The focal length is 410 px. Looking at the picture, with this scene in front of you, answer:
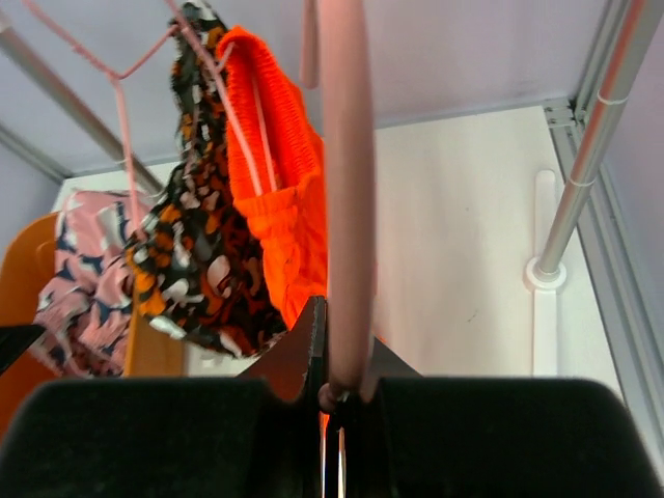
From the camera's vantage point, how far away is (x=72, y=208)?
0.633 metres

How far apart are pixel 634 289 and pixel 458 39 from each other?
0.480m

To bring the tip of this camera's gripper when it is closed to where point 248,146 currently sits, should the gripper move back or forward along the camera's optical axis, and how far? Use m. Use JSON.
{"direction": "forward", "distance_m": 0.261}

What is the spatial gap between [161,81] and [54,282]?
16.03 inches

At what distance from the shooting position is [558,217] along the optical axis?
1.485 feet

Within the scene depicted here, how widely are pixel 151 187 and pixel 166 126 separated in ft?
1.374

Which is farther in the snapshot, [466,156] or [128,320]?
[466,156]

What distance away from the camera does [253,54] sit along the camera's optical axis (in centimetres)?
42.9

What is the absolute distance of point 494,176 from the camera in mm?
714

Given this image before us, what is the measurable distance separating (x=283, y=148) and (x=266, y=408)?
428 mm

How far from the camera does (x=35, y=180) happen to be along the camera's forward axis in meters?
0.984

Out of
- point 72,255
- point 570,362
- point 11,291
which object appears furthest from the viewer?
point 11,291

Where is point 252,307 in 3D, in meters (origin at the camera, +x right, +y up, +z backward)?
(-0.106, -0.069, -0.516)

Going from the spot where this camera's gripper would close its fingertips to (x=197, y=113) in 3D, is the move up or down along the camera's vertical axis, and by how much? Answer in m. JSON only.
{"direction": "up", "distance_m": 0.179}

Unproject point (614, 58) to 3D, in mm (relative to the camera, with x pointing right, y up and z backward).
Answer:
(190, 133, -273)

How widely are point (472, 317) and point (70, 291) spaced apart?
2.022 feet

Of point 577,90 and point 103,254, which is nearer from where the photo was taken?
point 103,254

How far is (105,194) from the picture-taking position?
2.160 ft

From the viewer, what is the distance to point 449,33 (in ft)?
2.162

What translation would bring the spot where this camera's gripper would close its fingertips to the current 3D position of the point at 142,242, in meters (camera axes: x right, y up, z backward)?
(-0.189, 0.030, -0.249)

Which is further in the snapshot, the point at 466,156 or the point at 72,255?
the point at 466,156

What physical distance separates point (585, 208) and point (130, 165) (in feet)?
2.222

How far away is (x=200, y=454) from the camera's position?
30 millimetres

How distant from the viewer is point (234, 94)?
0.419 m

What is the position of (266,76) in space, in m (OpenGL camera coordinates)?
(-0.076, 0.191, -0.436)

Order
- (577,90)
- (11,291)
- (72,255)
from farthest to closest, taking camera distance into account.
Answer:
(577,90), (11,291), (72,255)

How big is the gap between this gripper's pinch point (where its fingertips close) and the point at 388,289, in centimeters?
52.4
